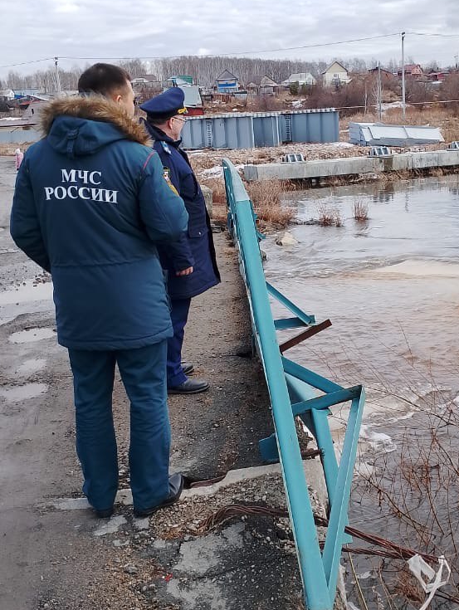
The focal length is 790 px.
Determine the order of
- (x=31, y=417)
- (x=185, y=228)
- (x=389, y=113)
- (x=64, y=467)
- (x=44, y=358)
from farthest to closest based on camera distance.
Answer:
(x=389, y=113) > (x=44, y=358) > (x=31, y=417) > (x=64, y=467) > (x=185, y=228)

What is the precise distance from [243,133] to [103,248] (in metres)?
32.1

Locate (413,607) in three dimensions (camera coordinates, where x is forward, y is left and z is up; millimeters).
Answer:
(3524, -831, -1362)

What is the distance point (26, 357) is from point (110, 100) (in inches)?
137

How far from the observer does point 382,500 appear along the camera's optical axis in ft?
15.0

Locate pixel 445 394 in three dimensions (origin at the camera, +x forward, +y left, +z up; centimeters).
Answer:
(613, -170, -71)

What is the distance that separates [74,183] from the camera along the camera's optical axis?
3.23 metres

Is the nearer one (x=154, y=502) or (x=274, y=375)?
(x=274, y=375)

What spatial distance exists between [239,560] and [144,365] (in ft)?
2.97

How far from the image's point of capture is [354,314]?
9.06 metres

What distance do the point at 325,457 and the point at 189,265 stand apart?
1816 mm

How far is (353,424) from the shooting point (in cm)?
303

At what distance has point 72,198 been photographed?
3237mm

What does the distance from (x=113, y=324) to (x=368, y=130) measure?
31.3 metres

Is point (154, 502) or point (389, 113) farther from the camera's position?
point (389, 113)

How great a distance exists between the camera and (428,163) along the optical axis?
1033 inches

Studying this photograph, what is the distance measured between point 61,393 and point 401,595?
2.80 meters

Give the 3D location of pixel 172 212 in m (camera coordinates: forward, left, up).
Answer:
(3.30, 0.24, 0.39)

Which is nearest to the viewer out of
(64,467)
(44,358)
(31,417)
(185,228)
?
(185,228)

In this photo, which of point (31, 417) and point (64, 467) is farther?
point (31, 417)

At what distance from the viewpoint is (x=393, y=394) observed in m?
5.96

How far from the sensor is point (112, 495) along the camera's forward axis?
363cm

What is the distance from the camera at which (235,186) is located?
14.5 ft
